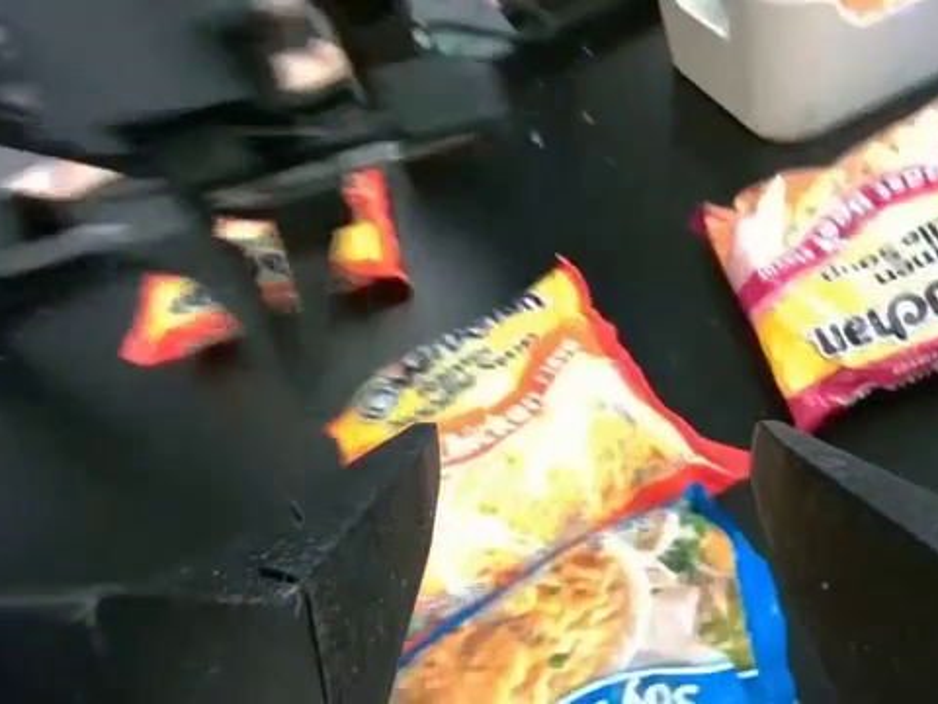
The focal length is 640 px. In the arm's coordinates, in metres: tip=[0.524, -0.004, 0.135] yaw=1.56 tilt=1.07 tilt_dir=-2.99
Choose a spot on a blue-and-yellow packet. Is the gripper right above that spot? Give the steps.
Blue-and-yellow packet: at (614, 607)
Where the gripper would land: (679, 609)
Gap right in the image ≈ -0.018 m
Gap up in the image ≈ 0.001 m
Image right, in the arm's axes = (cos(yaw), sin(yaw)) = (cos(1.56), sin(1.56)) = (0.011, 1.000)
Image up, in the arm's axes = (-sin(yaw), cos(yaw)) = (-1.000, 0.011)
Move = gap right × image right + gap up × image up = -0.018 × (0.011, 1.000) + 0.001 × (-1.000, 0.011) = (-0.001, -0.018) m
Goal = tip + move = (0.524, -0.004) + (-0.001, -0.018) = (0.523, -0.022) m
Distance to move = √((-0.001)² + (-0.018)²) = 0.018 m
Lined up (within 0.02 m)? 0.018 < 0.02, so yes
